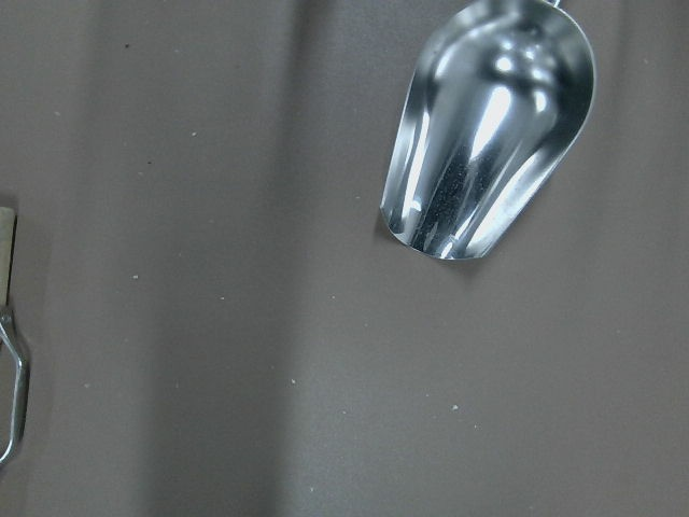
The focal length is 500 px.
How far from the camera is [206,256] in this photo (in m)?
0.305

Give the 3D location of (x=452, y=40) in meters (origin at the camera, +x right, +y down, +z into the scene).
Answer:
(0.058, -0.119, 0.272)

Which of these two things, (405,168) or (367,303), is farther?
(367,303)

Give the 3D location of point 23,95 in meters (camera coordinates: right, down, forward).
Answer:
(-0.198, -0.099, 0.304)

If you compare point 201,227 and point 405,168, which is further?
point 201,227

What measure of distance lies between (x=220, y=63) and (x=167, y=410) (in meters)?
0.216

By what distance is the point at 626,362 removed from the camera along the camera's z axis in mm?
305

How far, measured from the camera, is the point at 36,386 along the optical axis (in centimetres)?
30.6

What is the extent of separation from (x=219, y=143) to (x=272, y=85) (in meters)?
0.048

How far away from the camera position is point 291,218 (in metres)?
0.305

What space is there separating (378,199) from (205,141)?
112mm

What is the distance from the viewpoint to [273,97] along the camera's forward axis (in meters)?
0.304

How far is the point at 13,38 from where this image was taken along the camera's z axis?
11.96 inches

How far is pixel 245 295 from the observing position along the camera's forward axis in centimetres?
30.6

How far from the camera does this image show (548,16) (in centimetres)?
26.9

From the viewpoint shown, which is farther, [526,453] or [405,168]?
[526,453]

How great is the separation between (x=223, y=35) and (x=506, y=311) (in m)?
0.242

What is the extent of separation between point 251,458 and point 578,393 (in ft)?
0.673

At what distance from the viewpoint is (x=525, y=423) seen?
1.003ft

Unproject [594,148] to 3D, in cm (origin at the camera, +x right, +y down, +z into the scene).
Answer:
(15.2, -6.6, 30.3)

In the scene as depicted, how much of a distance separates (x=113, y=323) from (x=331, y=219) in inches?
5.84
